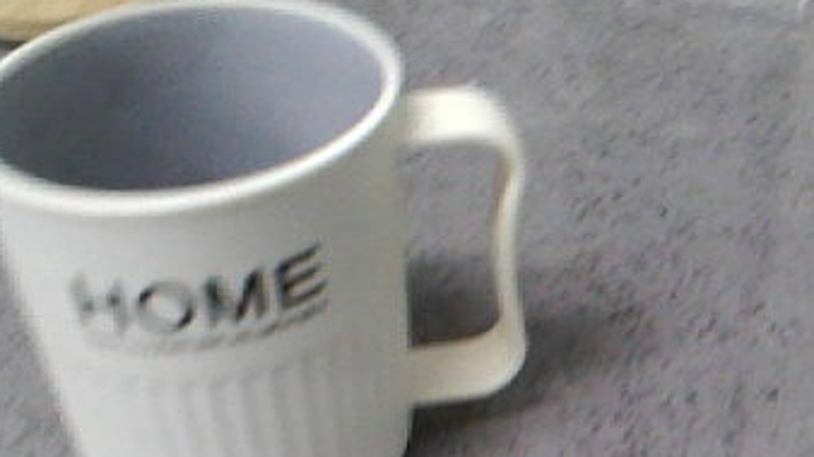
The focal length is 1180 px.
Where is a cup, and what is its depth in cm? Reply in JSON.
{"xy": [179, 162], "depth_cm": 27.4}
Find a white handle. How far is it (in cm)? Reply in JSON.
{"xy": [458, 369], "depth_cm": 29.3}
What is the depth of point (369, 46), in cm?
24.5
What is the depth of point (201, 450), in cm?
24.1
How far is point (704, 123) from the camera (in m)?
0.410
